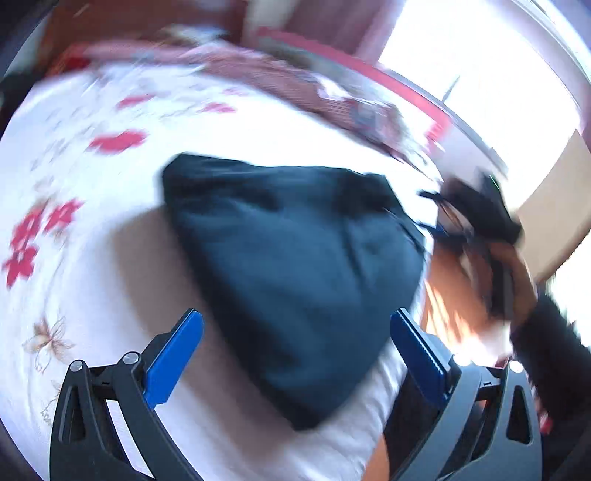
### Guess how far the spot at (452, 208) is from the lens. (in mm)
About 238 mm

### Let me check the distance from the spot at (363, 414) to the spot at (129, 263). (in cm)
About 25.4 cm

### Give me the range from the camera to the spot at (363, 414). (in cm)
About 16.8 cm

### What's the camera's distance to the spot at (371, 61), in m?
About 1.414 m

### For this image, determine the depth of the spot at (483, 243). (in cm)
About 22.8 cm

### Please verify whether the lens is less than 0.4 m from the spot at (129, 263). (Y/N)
Y

